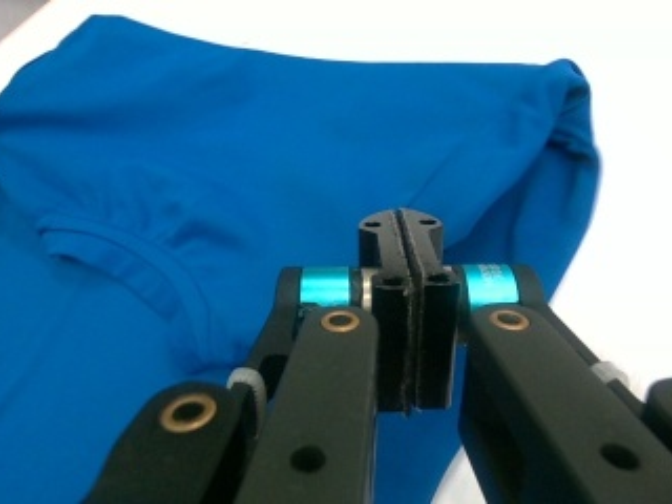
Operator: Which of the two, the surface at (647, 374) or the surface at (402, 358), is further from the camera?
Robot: the surface at (647, 374)
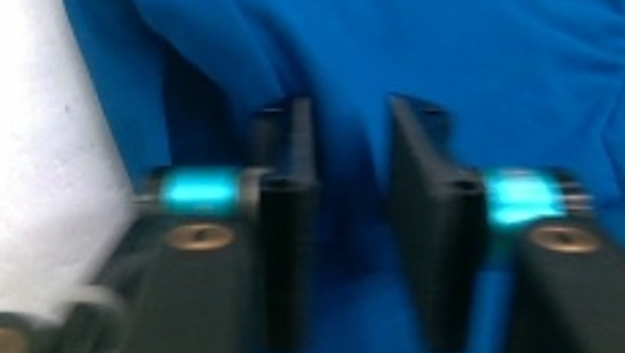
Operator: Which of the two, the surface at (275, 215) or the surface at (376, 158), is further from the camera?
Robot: the surface at (376, 158)
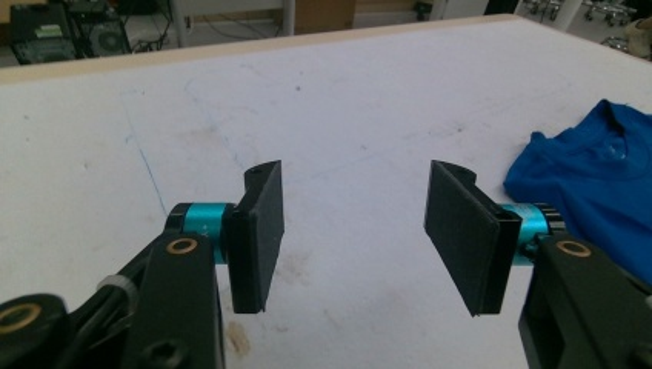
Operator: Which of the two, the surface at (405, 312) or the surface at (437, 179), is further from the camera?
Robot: the surface at (405, 312)
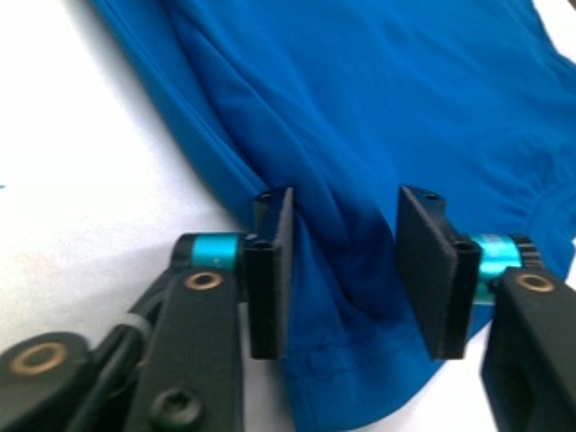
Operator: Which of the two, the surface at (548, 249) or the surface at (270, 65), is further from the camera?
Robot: the surface at (548, 249)
